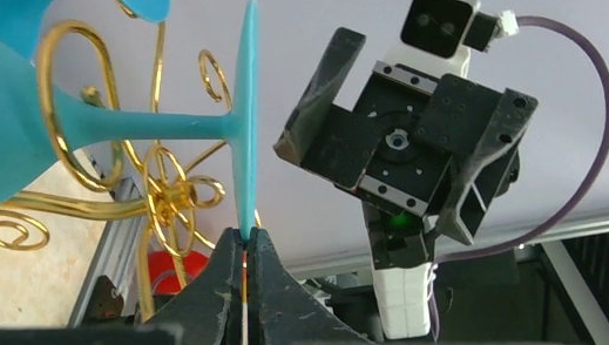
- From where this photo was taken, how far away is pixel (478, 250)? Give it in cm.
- 94.2 cm
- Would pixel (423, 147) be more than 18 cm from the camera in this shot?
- Yes
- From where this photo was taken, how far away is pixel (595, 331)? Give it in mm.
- 4299 mm
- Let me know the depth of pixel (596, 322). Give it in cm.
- 434.4 cm
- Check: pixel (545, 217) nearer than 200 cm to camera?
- Yes
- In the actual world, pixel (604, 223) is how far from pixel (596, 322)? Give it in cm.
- 398.8 cm
